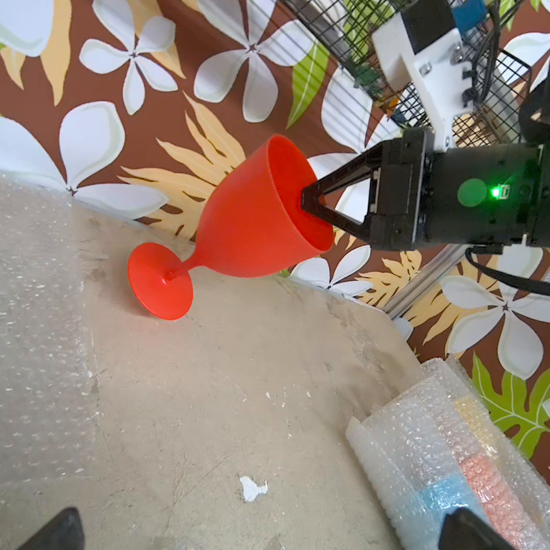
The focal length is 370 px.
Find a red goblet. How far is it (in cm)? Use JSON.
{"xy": [258, 235], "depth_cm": 26.6}
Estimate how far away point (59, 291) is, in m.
0.329
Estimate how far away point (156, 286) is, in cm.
36.4
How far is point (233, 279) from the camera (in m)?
0.530
